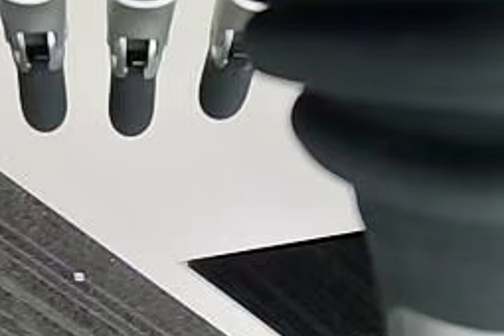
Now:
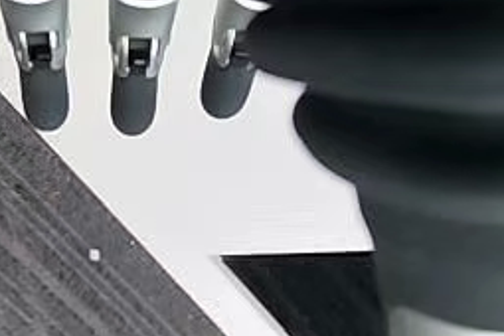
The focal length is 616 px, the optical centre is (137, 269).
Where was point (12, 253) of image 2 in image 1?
[4, 288]
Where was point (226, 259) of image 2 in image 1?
[203, 262]
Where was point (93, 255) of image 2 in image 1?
[78, 277]
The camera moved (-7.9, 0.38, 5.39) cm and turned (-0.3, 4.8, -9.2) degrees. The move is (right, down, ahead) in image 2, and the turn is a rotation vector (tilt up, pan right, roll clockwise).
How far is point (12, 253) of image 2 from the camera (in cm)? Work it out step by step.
Same point in image 1: (4, 288)
Lens distortion: small
Without the rotation = (4, 288) rotated by (0.3, -4.8, 9.2) degrees = (-52, 259)
Shift in x = -52 - 12 = -64 px
Pixels from centre = -52 - 137 = -189 px
Depth = (focal length * move right - pixels from centre * move ahead) / shift = (616 * (-7.9) - (-189) * 5.39) / (-64) = (-4866.4 - (-1018.71)) / (-64) = -3847.69 / (-64) = 60.1 cm
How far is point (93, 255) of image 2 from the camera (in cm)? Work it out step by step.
Same point in image 1: (78, 277)
Lens distortion: small
Without the rotation = (78, 277) rotated by (0.3, -4.8, 9.2) degrees = (25, 260)
Shift in x = 25 - 93 = -68 px
Pixels from centre = 25 - 137 = -112 px
Depth = (focal length * move right - pixels from centre * move ahead) / shift = (616 * (-7.9) - (-112) * 5.39) / (-68) = (-4866.4 - (-603.68)) / (-68) = -4262.72 / (-68) = 62.7 cm
